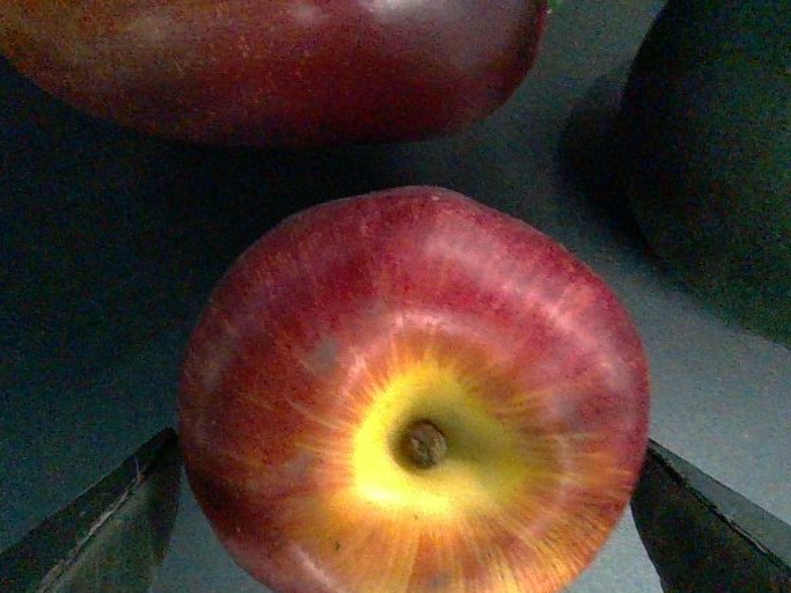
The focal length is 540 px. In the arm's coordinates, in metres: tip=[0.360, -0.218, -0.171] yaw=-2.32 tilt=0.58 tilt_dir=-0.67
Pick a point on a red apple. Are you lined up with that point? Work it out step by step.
Red apple: pixel (412, 408)
Where the gripper would land: (400, 452)
Offset right in the image ≈ 0.001 m
Offset up in the image ≈ 0.011 m
Image right, in the arm's axes = (cos(yaw), sin(yaw)) = (cos(-2.32), sin(-2.32)) = (-0.681, -0.732)
Image up, in the arm's axes = (-sin(yaw), cos(yaw)) = (0.732, -0.681)
Move = offset right * image right + offset up * image up = 0.001 * (-0.681, -0.732) + 0.011 * (0.732, -0.681) = (0.007, -0.008) m
New position = tip + move = (0.360, -0.218) + (0.007, -0.008) = (0.367, -0.226) m
Length of the move = sqrt(0.007^2 + (-0.008)^2) = 0.011 m
Lined up (within 0.02 m)? 0.011 < 0.02, so yes
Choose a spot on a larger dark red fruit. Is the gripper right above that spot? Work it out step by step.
Larger dark red fruit: pixel (264, 69)
Where the gripper would land: (400, 452)
Offset right in the image ≈ -0.023 m
Offset up in the image ≈ 0.062 m
Image right, in the arm's axes = (cos(yaw), sin(yaw)) = (cos(-2.32), sin(-2.32)) = (-0.681, -0.732)
Image up, in the arm's axes = (-sin(yaw), cos(yaw)) = (0.732, -0.681)
Move = offset right * image right + offset up * image up = -0.023 * (-0.681, -0.732) + 0.062 * (0.732, -0.681) = (0.061, -0.025) m
New position = tip + move = (0.360, -0.218) + (0.061, -0.025) = (0.421, -0.243) m
Length of the move = sqrt(0.061^2 + (-0.025)^2) = 0.066 m
Lined up (within 0.02 m)? 0.066 >= 0.02, so no
